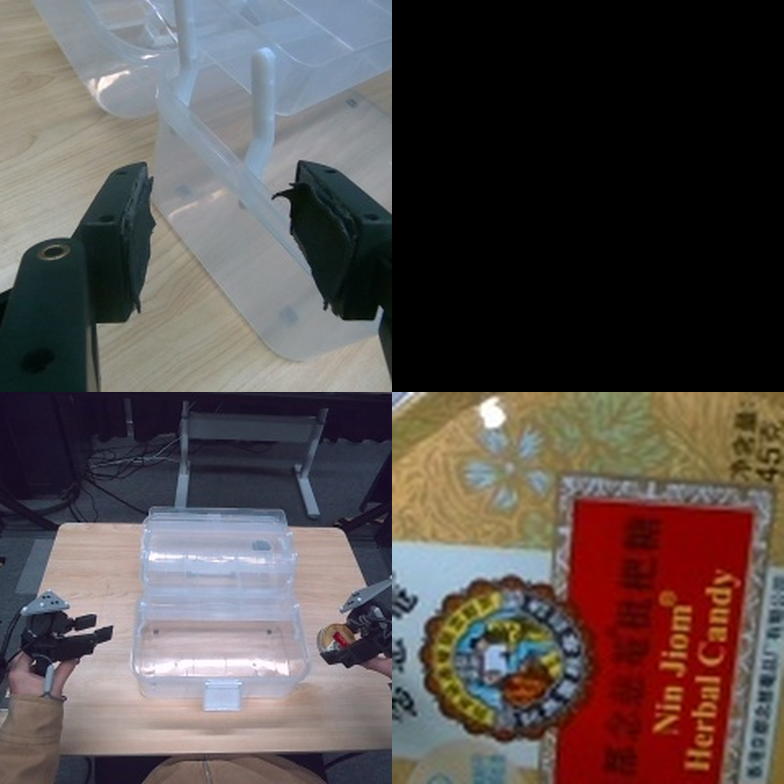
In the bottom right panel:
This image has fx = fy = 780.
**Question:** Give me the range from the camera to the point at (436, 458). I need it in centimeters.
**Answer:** Approx. 6.5cm.

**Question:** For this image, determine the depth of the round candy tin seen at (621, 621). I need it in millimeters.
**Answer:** Approx. 69mm.

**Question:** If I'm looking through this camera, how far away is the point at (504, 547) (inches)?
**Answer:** Approx. 2.7in.

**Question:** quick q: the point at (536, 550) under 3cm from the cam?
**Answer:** No.

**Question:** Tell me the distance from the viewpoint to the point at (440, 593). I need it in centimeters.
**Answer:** Approx. 6.9cm.

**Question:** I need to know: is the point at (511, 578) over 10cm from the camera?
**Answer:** No.

